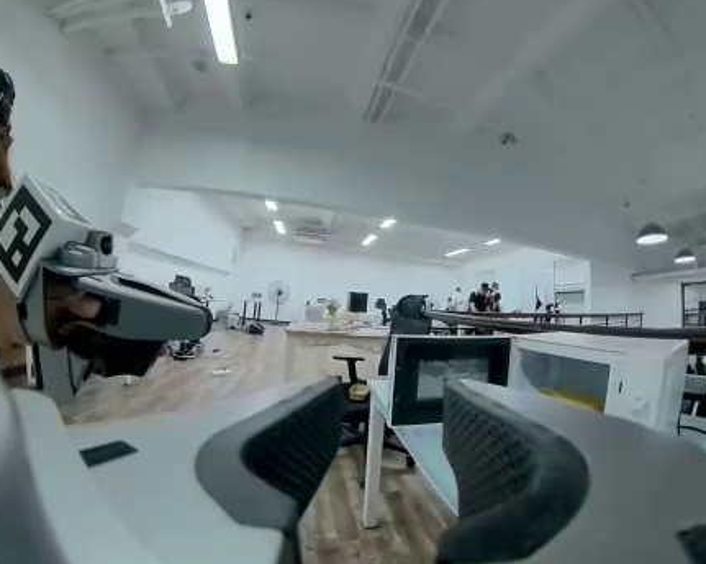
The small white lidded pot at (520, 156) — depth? I don't see the small white lidded pot anywhere in the frame.
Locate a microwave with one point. (593, 374)
